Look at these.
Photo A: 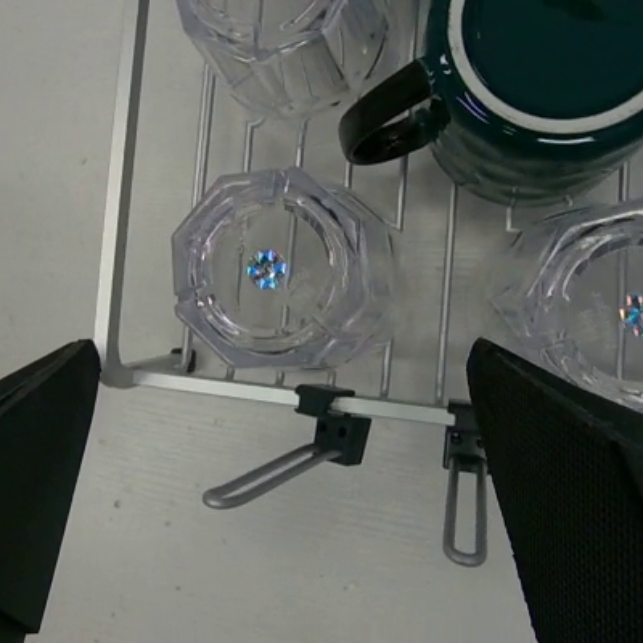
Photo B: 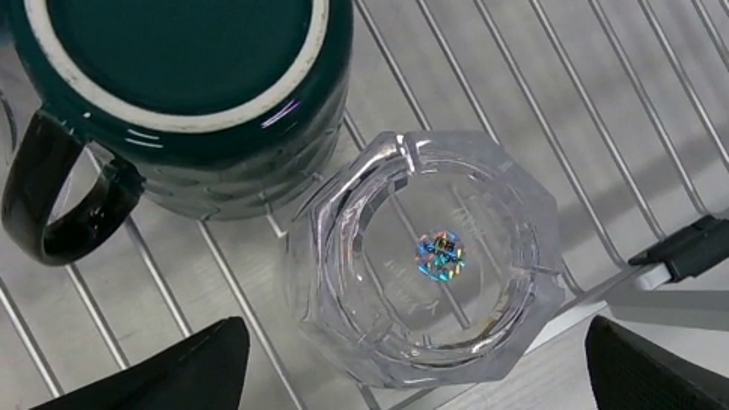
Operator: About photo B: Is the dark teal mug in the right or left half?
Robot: left
